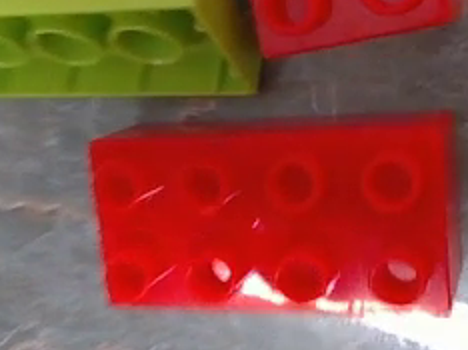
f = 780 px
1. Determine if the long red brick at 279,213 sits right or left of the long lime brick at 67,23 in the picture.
Right.
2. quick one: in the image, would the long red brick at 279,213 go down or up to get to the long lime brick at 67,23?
Up.
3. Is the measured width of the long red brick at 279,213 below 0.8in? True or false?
False.
